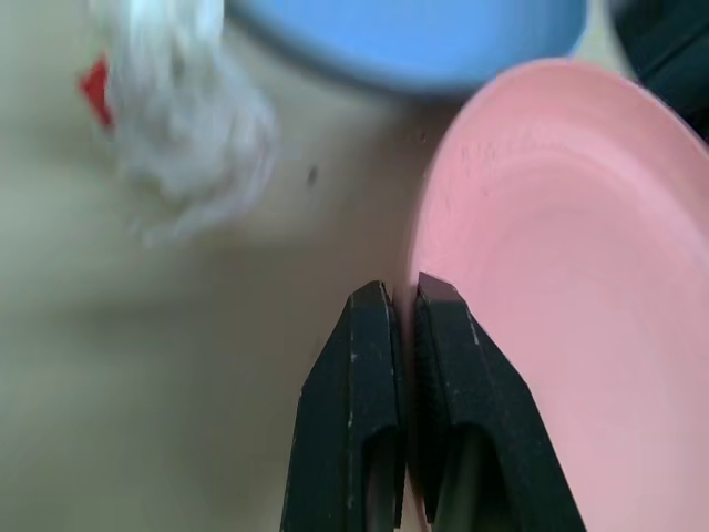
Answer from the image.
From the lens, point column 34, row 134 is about 4.9 inches away.
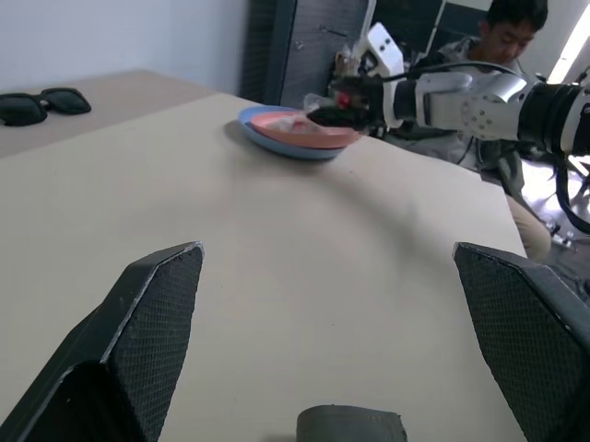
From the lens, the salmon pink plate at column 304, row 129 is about 21.5 inches away.
